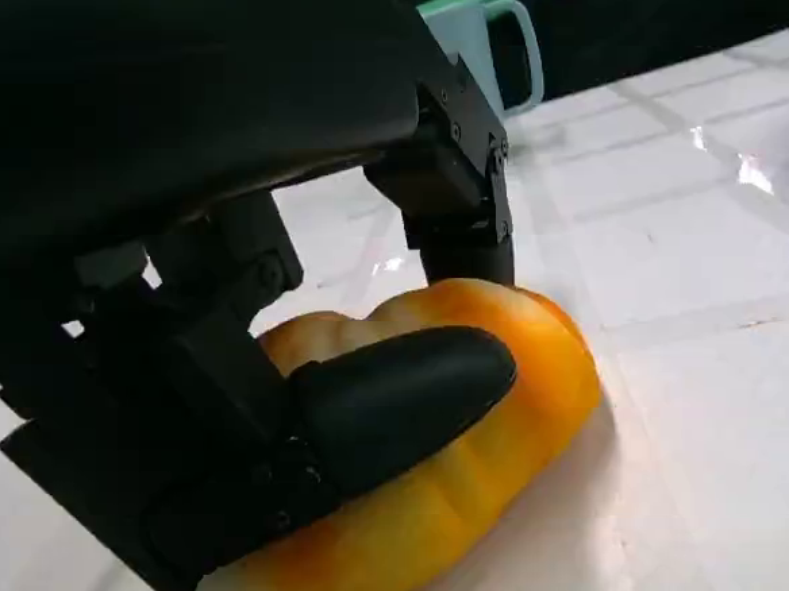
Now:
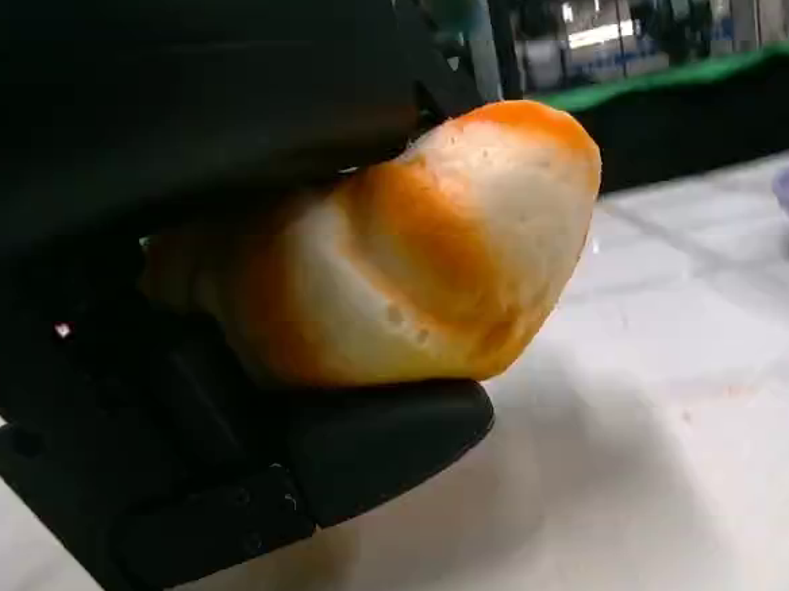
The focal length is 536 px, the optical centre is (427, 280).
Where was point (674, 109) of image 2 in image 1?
out of view
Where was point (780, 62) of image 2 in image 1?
out of view
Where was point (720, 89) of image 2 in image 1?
out of view
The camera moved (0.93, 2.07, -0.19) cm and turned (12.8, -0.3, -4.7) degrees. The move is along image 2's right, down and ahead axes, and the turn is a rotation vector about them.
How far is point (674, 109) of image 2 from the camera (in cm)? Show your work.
Match in image 1: out of view, so can't triangulate
Estimated depth ≈ 67.1 cm
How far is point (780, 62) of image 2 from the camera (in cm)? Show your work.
Match in image 1: out of view, so can't triangulate
Estimated depth ≈ 66.1 cm
